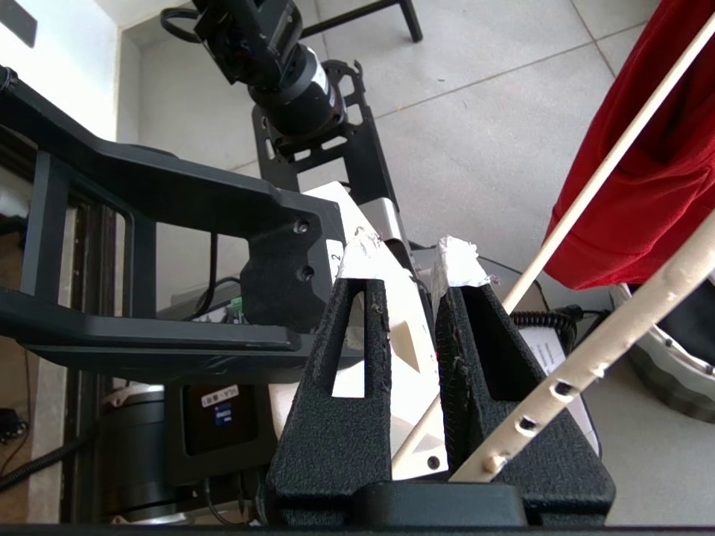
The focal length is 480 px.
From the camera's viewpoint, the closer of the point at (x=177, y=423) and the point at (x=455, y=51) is the point at (x=177, y=423).
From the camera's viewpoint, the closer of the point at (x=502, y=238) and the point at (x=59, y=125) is the point at (x=59, y=125).
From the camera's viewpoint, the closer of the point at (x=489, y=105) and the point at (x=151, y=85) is the point at (x=489, y=105).
